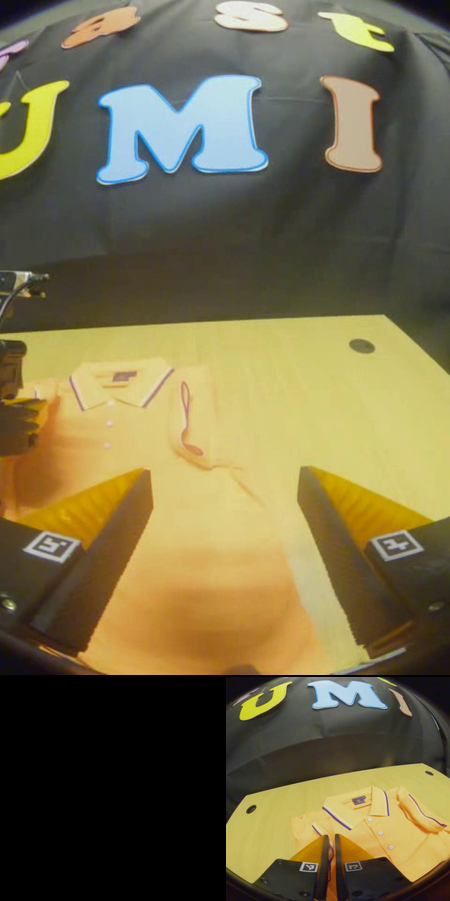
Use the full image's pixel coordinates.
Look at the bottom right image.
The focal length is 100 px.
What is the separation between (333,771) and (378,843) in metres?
0.381

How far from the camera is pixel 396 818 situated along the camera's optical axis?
177mm

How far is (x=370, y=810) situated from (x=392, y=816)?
0.053 m

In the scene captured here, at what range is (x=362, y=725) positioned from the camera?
32.9cm

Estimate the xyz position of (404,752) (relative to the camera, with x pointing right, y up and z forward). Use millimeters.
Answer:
(374, 228, 431)

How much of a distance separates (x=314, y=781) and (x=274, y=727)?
34.0cm

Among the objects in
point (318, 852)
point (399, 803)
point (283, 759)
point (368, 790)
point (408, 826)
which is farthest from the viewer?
point (283, 759)

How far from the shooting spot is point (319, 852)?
81 mm

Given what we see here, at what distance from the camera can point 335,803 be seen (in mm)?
232

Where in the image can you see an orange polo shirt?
(380, 826)

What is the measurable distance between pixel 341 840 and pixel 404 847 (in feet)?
0.403

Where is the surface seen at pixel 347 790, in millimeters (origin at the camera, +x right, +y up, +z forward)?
(29, -4, 304)

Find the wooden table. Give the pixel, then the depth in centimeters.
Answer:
[262,832], 17.7 centimeters

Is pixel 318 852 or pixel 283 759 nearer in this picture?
pixel 318 852

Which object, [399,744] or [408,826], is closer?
[408,826]

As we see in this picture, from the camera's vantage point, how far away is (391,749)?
1.359 feet

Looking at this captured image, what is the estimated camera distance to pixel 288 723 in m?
0.287

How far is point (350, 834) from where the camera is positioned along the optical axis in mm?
165

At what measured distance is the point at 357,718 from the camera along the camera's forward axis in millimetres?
308
